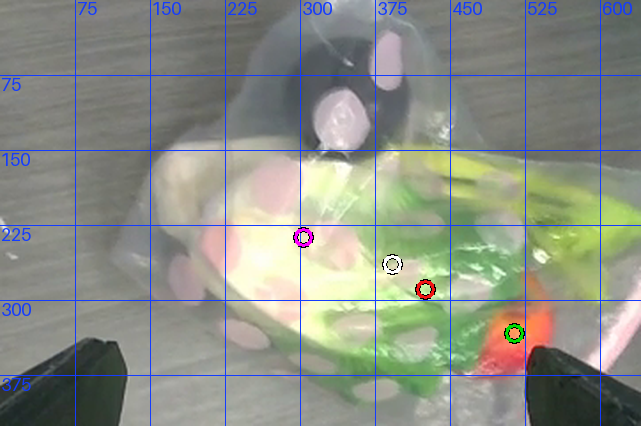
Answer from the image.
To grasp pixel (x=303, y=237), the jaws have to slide left.
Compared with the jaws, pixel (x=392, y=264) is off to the right.
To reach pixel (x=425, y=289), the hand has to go right.
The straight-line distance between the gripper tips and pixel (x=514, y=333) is 27.6 cm.
